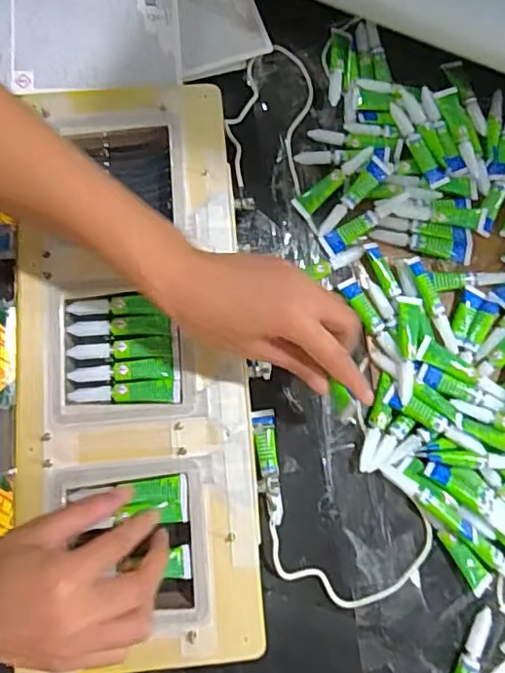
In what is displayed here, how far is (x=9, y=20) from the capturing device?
0.459 metres

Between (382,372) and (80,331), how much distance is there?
0.239 metres

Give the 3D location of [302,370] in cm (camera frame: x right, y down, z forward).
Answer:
(3.1, 1.7, 37.3)

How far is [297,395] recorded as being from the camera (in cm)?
48.0

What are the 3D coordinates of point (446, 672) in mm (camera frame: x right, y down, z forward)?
(140, 236, 469)

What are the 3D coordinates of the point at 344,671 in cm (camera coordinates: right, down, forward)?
(6.6, 23.7, 47.1)

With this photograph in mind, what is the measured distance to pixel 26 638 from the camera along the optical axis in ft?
1.167

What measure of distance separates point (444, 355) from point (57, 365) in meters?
0.300

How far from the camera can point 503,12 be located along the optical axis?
0.401 metres

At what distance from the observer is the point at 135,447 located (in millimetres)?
433

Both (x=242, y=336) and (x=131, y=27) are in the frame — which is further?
(x=131, y=27)

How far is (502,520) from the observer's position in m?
0.464

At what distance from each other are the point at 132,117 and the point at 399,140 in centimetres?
23.0

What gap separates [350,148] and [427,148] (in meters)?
0.065

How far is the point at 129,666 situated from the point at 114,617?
7.8cm

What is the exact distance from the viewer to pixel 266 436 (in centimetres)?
46.0

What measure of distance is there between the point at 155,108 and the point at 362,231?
0.659ft

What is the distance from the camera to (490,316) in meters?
0.476

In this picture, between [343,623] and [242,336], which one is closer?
[242,336]

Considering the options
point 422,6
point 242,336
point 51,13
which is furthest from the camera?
point 51,13

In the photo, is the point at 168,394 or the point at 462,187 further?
the point at 462,187

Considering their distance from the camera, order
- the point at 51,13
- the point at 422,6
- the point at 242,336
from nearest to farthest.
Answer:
the point at 242,336, the point at 422,6, the point at 51,13

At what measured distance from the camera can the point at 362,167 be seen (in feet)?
1.554
